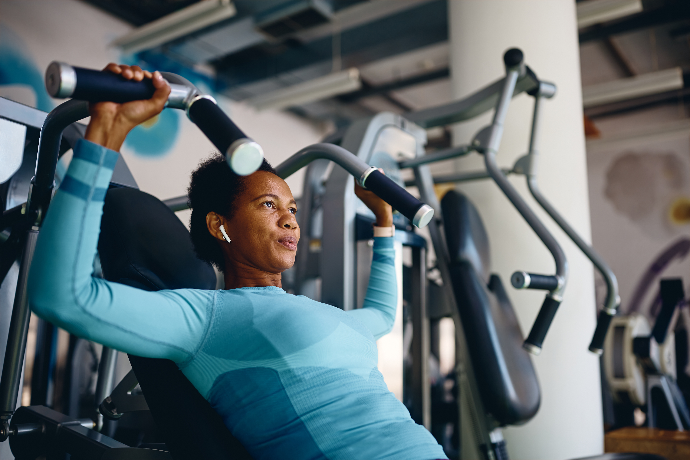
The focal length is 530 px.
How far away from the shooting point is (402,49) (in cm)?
458

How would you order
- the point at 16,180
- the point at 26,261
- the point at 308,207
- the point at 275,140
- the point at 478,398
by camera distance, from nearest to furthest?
1. the point at 26,261
2. the point at 16,180
3. the point at 478,398
4. the point at 308,207
5. the point at 275,140

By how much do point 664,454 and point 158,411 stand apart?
7.33 feet

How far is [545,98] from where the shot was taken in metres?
2.03

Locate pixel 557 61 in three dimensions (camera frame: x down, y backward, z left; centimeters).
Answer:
(-73, -230, -92)

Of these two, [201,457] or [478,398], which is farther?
[478,398]

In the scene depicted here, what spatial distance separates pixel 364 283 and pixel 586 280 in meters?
1.06

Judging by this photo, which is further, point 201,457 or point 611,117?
point 611,117

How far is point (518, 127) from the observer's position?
7.56 feet

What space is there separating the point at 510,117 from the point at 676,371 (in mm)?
3640

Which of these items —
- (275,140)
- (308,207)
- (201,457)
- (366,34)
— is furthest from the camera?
(275,140)

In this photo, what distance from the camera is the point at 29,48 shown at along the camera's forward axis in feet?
11.6

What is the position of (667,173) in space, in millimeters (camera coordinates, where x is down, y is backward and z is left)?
(-645, -6008, -3656)

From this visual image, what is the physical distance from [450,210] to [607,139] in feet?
17.7

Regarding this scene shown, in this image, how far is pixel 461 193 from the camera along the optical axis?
208cm

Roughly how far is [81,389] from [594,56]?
5117 millimetres

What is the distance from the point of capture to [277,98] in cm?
459

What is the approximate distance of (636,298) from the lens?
6.16 metres

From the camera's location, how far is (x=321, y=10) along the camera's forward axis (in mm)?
3865

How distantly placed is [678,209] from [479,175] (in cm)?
504

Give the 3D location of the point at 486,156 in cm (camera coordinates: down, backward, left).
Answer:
(-26, -188, -50)

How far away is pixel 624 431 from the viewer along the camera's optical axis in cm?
249

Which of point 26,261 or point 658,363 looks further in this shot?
point 658,363
